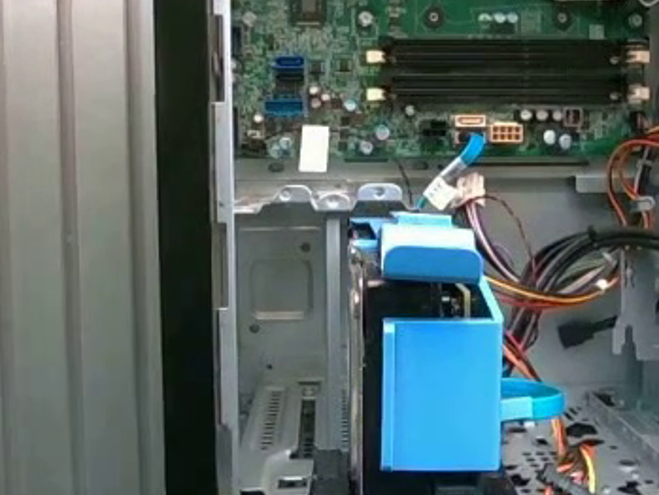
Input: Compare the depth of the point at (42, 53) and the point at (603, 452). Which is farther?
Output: The point at (42, 53) lies farther out.
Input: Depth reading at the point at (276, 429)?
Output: Looks like 37.3 cm.
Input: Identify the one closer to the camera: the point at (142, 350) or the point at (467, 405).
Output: The nearer one is the point at (467, 405).
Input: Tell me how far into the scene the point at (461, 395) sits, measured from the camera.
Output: It's about 12.4 cm away.
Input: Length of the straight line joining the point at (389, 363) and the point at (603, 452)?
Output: ~29.8 cm
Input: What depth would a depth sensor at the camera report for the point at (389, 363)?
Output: That's 12.3 cm.
